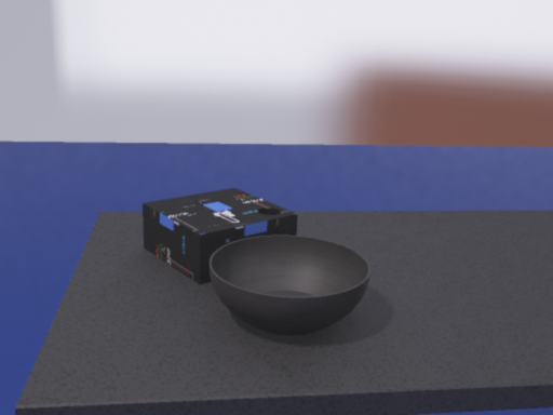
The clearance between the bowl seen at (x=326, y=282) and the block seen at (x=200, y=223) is 3.6 cm.
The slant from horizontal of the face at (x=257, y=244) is 84°.
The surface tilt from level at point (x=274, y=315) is 70°.
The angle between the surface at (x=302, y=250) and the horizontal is 77°.
